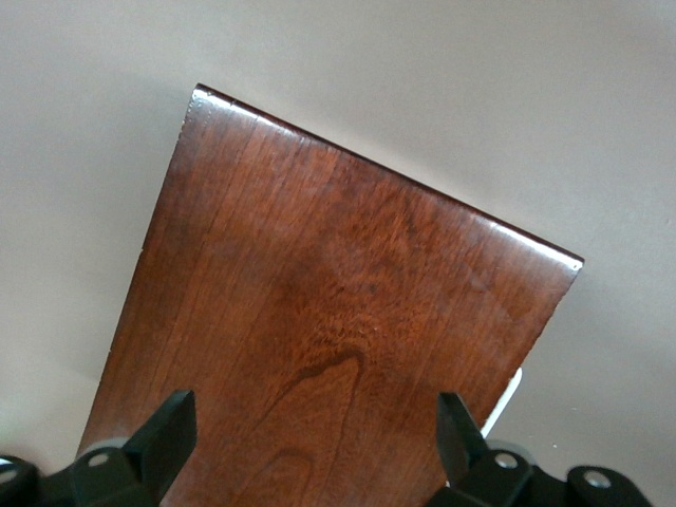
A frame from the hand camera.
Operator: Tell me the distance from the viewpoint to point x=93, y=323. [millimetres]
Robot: 527
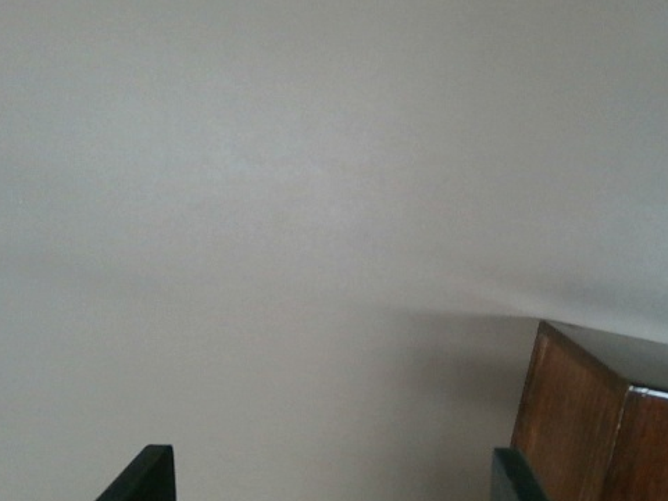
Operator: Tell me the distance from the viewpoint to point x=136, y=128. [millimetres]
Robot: 550
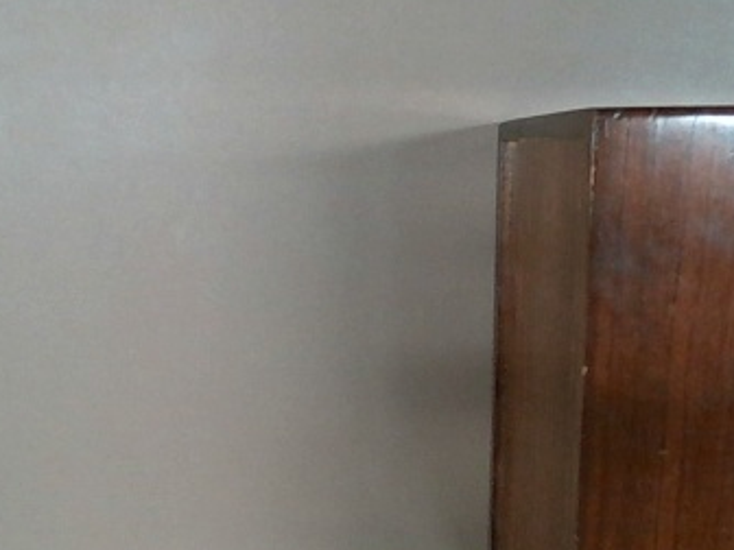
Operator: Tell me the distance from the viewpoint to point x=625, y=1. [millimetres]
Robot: 568
